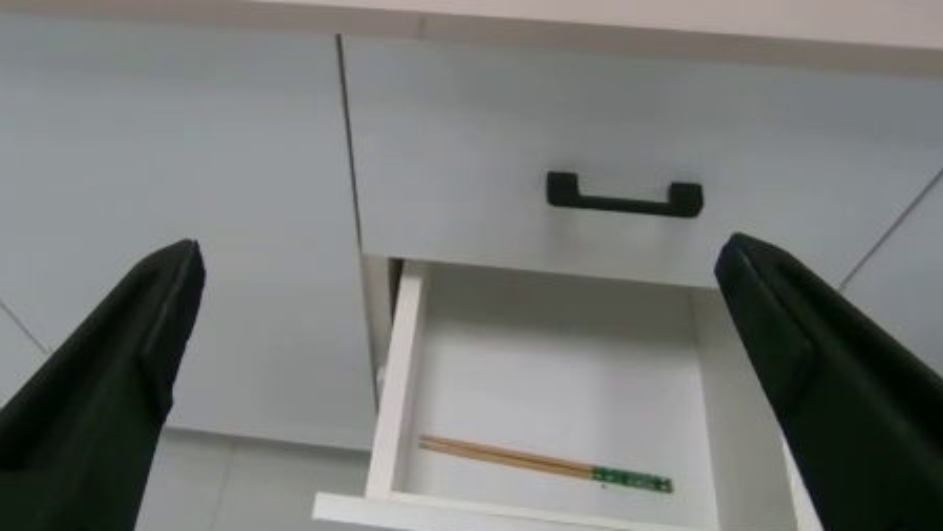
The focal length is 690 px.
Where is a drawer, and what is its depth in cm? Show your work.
Position in the image: (813, 148)
Opposite edges: (355, 148), (921, 191)
Apparent span = √((921 − 355)² + (191 − 148)²) = 568 px
True span ≈ 34.8 cm
Distance from the camera = focal length × true span ÷ apparent span = 690 × 34.8 ÷ 568 = 42.3 cm
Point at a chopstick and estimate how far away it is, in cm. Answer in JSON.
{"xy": [449, 445], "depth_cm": 70.8}
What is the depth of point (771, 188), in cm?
42.2
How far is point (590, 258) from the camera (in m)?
0.490
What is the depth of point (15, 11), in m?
0.346
